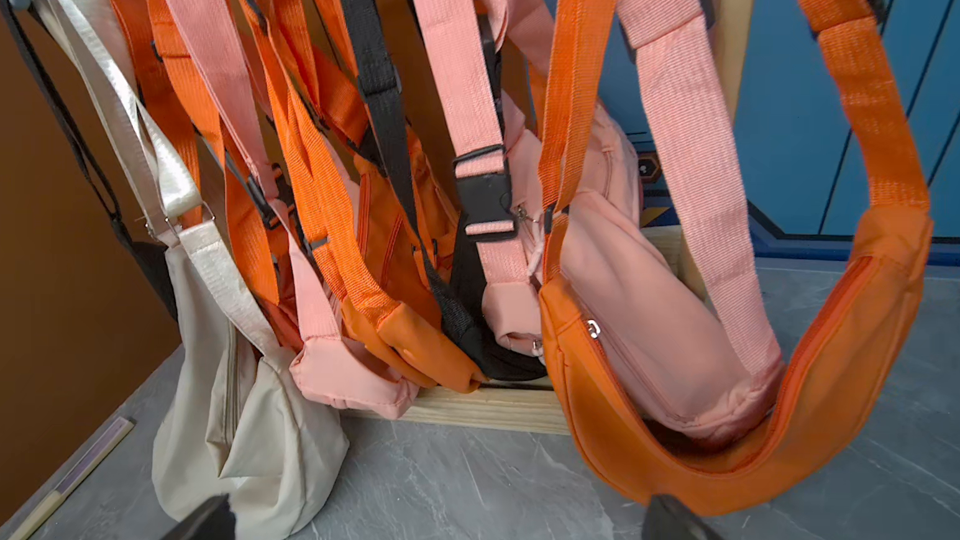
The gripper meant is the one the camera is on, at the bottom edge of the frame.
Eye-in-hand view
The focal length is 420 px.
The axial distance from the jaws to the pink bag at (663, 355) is 8.1 inches.
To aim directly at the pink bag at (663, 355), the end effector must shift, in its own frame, down.
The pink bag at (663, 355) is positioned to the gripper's right.
